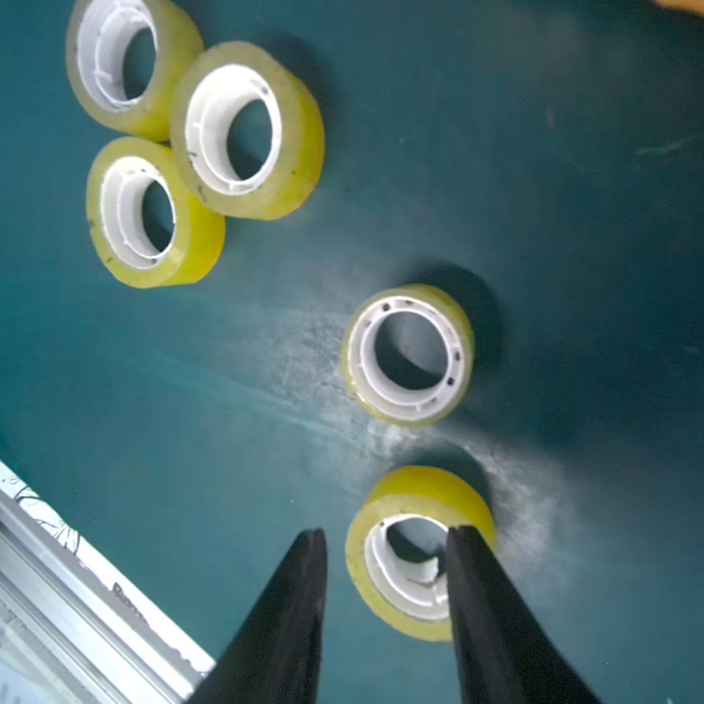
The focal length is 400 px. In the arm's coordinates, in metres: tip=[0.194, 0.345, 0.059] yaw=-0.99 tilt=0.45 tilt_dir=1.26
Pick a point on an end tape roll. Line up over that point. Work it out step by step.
End tape roll: at (415, 492)
Going straight down, the gripper lands at: (407, 501)
Error right in the picture ≈ 0.002 m
Error up in the picture ≈ 0.002 m
Picture right, in the arm's axes = (cos(yaw), sin(yaw)) = (cos(-0.99), sin(-0.99)) = (0.549, -0.836)
Picture up, in the arm's axes = (-sin(yaw), cos(yaw)) = (0.836, 0.549)
Move = error right · picture right + error up · picture up = 0.002 · (0.549, -0.836) + 0.002 · (0.836, 0.549) = (0.003, -0.001) m
New position = tip + move = (0.194, 0.345) + (0.003, -0.001) = (0.197, 0.344) m
Distance to move = √(0.003² + (-0.001)²) = 0.003 m
Already lined up (within 0.02 m)? 0.003 < 0.02, so yes
